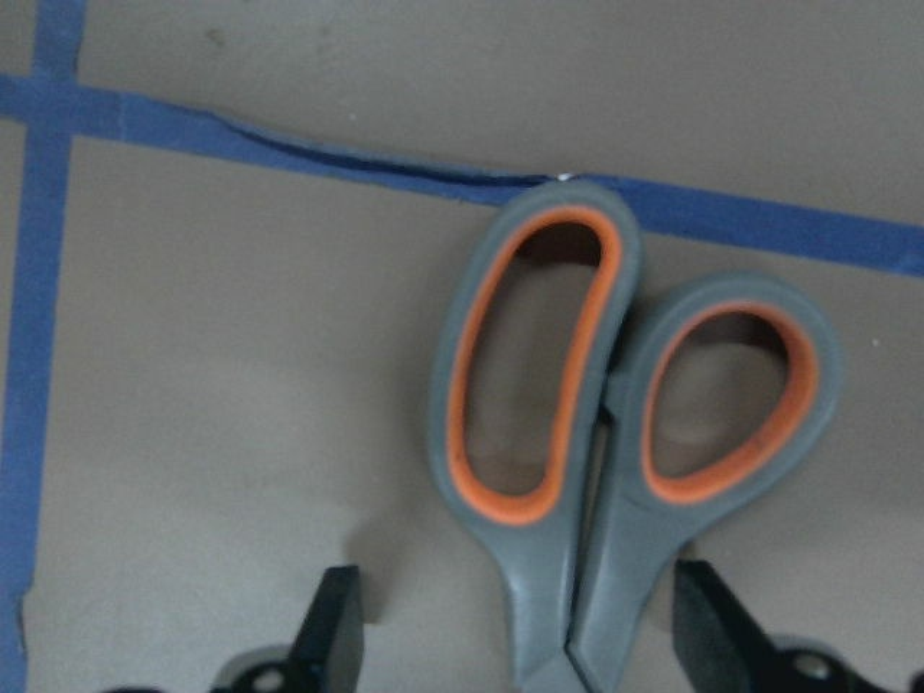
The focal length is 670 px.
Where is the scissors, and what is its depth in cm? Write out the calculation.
Position in the image: (575, 605)
Endpoints: (446, 318), (704, 527)
Size in the image = sqrt((704 - 446)^2 + (527 - 318)^2) = 332 px
True size: about 6.9 cm
Depth = focal length * true size / size in the image = 670 * 6.9 / 332 = 13.9 cm
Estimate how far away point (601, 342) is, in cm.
13.5
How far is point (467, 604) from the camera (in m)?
0.151
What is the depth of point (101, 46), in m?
0.136
